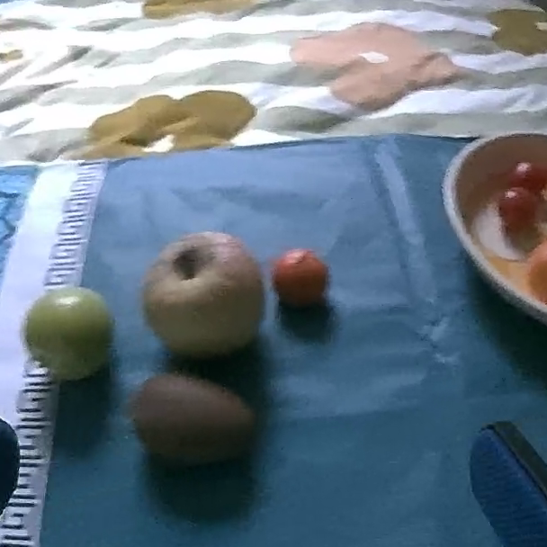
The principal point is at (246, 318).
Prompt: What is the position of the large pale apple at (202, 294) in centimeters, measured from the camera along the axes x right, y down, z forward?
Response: (-2.3, 1.5, 29.1)

